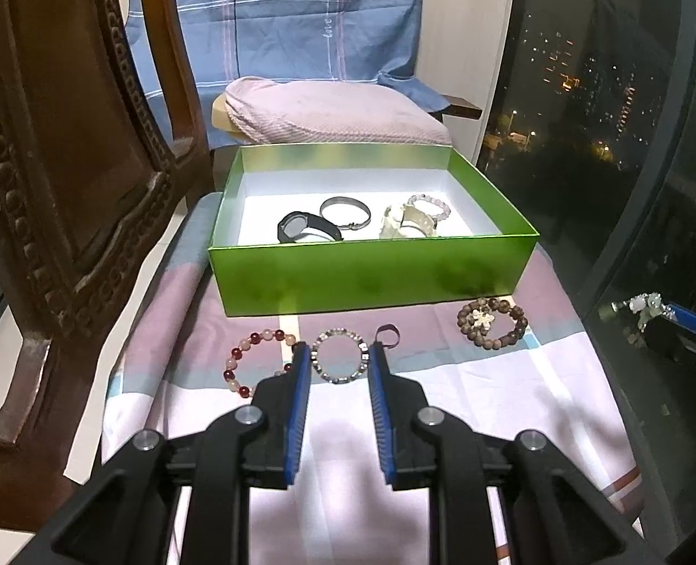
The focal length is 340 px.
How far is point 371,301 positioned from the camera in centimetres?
28.2

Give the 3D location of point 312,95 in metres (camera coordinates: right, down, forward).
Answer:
(-0.062, -0.337, 0.541)

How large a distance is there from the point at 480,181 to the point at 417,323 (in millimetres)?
186

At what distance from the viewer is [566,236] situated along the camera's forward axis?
0.862 meters

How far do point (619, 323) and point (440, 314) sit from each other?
701 millimetres

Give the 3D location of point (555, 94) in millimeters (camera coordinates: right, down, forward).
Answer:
(669, -582, 800)

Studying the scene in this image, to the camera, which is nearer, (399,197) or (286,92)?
(399,197)

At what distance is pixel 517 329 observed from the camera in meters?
0.275

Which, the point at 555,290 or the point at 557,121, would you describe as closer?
the point at 555,290

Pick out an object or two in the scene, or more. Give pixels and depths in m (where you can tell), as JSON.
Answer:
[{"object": "green box", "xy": [369, 274], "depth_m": 0.259}, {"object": "cream watch", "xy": [405, 222]}, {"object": "cloth-covered tabletop", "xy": [484, 395], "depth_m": 0.231}, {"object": "brown bead bracelet", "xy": [493, 321]}, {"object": "metal bangle", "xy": [344, 212]}, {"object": "pale pink bead bracelet", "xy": [430, 206]}]

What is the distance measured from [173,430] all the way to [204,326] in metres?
0.093

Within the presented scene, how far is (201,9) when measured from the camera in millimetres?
681

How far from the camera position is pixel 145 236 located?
0.728 ft

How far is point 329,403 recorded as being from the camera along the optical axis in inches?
8.74

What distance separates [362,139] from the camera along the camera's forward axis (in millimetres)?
439

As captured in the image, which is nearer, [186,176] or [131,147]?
[131,147]

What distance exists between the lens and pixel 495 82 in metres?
1.025

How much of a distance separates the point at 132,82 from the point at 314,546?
0.342m
